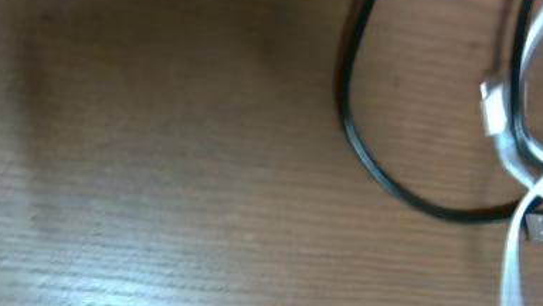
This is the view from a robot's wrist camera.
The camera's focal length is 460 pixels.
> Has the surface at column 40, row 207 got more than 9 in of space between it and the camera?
no
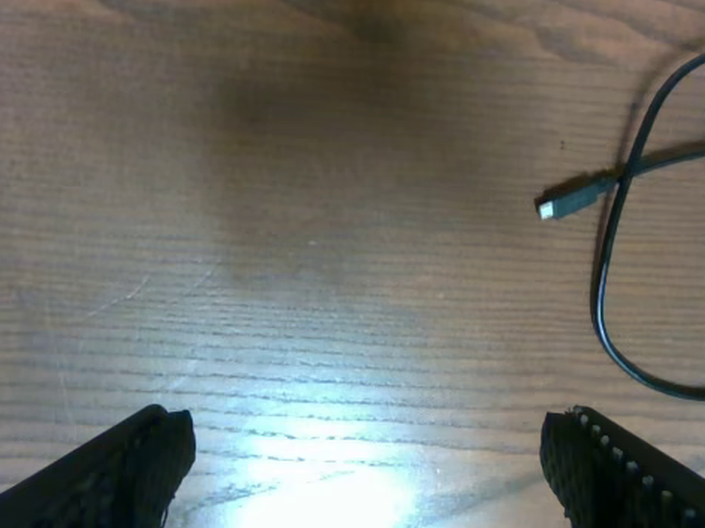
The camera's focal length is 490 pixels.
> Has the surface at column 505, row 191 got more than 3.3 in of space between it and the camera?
yes
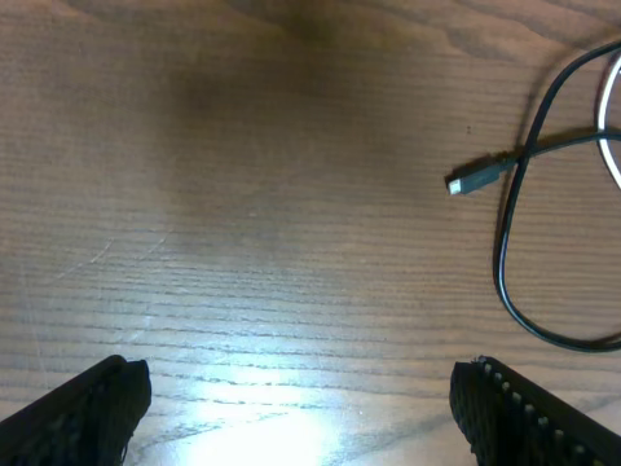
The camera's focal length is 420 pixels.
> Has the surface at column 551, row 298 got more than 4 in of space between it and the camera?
yes
